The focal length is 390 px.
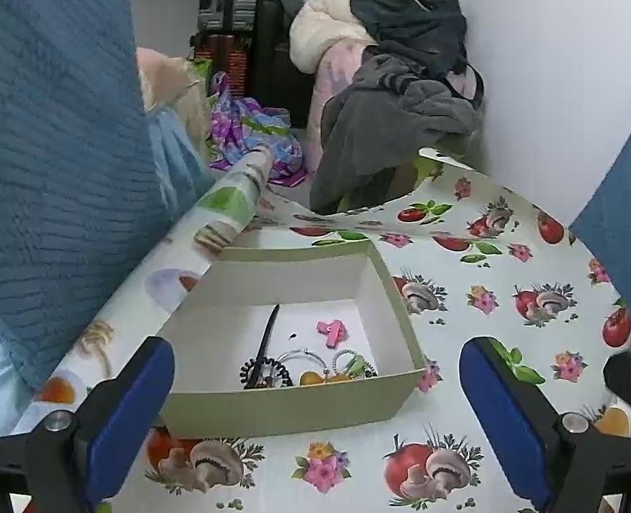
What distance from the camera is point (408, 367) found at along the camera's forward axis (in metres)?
0.36

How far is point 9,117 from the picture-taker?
0.20 meters

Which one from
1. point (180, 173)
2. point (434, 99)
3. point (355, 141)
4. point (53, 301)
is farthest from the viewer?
point (355, 141)

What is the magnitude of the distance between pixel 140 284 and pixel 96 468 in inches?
11.08

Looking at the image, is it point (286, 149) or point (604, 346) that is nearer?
point (604, 346)

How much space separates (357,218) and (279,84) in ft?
3.11

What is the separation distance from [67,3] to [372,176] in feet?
2.85

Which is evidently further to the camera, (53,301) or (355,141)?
(355,141)

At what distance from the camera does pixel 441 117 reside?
0.83 metres

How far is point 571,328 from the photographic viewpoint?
0.51 meters

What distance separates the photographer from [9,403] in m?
0.23

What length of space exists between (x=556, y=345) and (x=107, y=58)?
0.70 m

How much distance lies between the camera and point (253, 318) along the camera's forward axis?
0.48 meters

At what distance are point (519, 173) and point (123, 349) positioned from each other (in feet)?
3.28

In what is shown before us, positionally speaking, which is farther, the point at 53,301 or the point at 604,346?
the point at 604,346

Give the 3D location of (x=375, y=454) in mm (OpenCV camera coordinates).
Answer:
(63, 209, 369)

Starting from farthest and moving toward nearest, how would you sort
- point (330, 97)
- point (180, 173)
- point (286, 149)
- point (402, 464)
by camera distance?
point (286, 149) > point (330, 97) > point (180, 173) > point (402, 464)

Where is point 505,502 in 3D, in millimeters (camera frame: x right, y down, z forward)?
(212, 280, 337)

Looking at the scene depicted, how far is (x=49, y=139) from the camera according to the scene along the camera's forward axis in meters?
0.26

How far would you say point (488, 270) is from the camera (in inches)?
23.74

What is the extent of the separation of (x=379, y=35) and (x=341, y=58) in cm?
15.3

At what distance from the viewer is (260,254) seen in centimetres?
42.3

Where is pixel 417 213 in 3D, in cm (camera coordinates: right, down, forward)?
(23.9, -9.9, 89.0)
